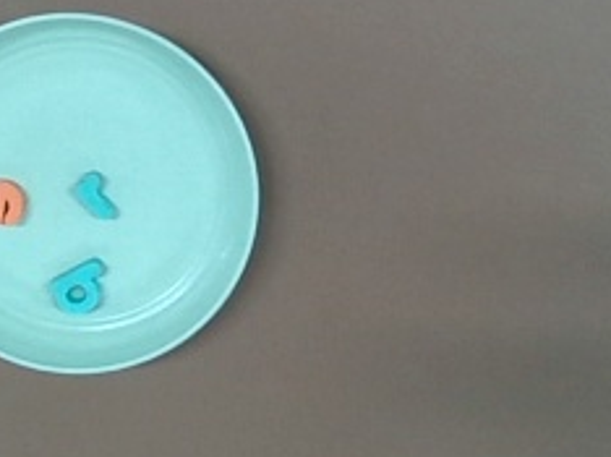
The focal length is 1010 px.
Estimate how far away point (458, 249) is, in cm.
56.7
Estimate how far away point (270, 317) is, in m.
0.58
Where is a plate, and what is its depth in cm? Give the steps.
Position in the image: (71, 171)
Edge pixels: (74, 14), (74, 372)
Size in the image = 372 − 14 = 358 px
True size ≈ 19.7 cm
Distance from the camera = focal length × true size ÷ size in the image = 1010 × 19.7 ÷ 358 = 55.6 cm
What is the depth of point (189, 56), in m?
0.53
